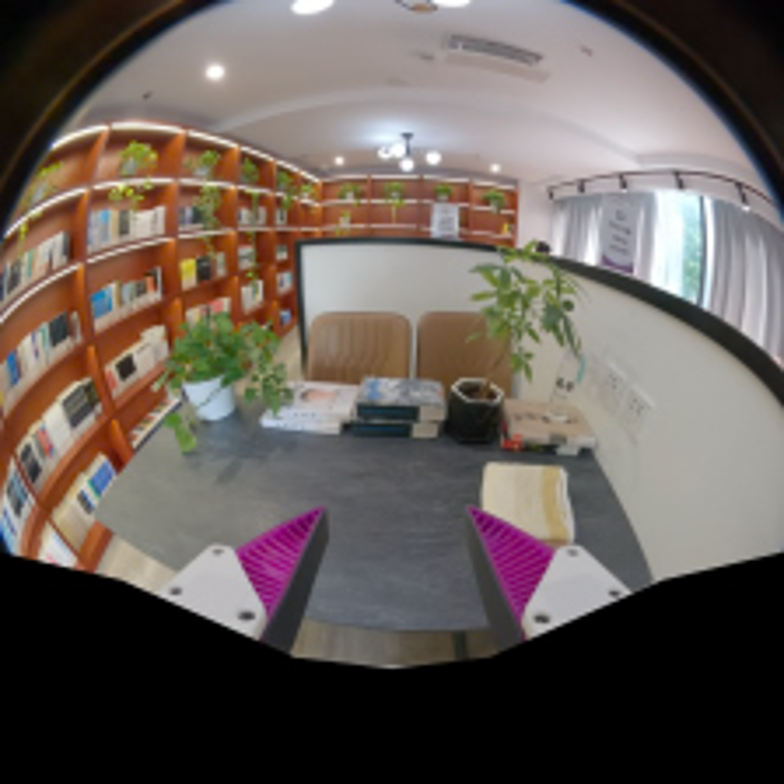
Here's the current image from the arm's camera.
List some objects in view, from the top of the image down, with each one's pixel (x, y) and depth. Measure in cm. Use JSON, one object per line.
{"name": "green potted plant", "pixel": [250, 169], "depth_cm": 211.4}
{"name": "green potted plant", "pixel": [393, 190], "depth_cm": 409.6}
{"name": "green potted plant", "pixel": [348, 190], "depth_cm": 412.5}
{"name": "green potted plant", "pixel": [495, 197], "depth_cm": 399.8}
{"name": "brown chair", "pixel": [344, 348], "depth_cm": 120.9}
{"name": "brown chair", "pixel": [446, 355], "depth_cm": 123.1}
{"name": "green potted plant", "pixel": [211, 355], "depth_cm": 63.7}
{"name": "white wall socket", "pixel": [614, 386], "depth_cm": 58.2}
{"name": "white plant pot", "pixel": [211, 400], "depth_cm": 72.4}
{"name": "book", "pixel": [411, 400], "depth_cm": 71.1}
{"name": "book", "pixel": [309, 400], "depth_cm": 77.2}
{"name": "white wall socket", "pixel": [635, 411], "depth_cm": 49.6}
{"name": "black plant pot", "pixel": [467, 418], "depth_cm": 67.4}
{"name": "book", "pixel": [526, 425], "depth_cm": 68.9}
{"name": "book", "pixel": [365, 428], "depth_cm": 72.1}
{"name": "beige folded cloth", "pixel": [530, 498], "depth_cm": 50.0}

